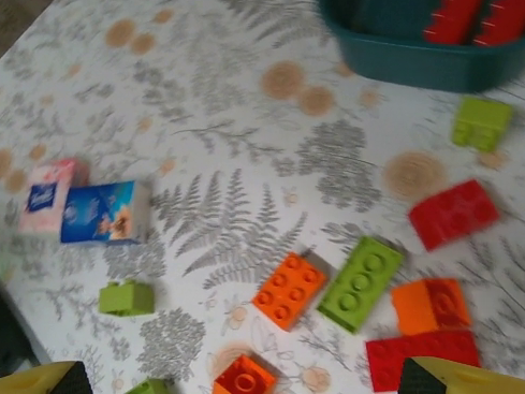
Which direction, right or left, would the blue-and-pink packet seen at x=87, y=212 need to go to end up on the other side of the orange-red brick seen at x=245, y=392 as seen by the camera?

right

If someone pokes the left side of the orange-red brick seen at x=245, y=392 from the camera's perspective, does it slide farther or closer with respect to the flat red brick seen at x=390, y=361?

closer

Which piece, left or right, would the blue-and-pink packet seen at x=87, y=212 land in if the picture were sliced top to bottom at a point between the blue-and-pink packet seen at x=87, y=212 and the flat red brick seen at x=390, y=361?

left

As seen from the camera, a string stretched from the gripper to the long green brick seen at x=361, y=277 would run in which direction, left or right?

right

